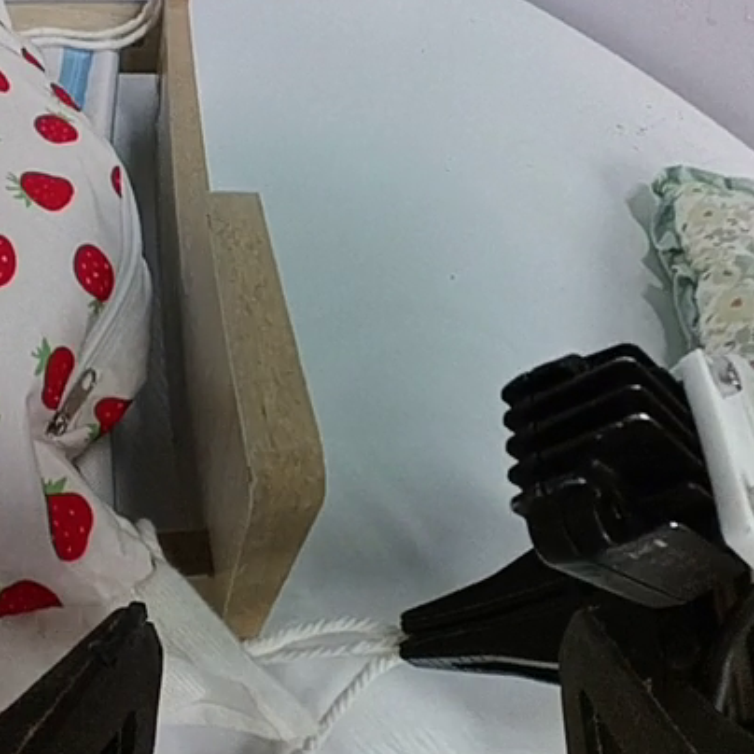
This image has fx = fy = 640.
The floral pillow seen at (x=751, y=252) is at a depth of 12.9 in.
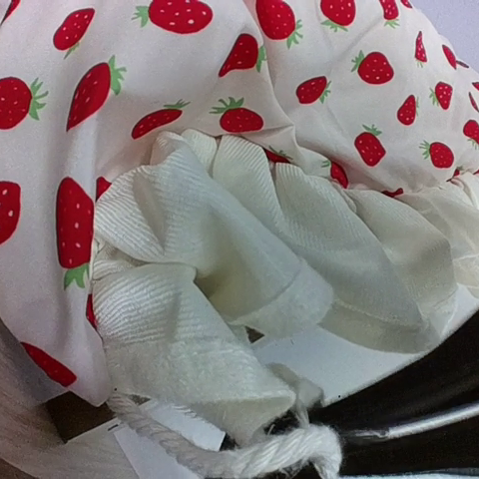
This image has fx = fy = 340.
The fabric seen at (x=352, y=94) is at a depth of 5.5 in.
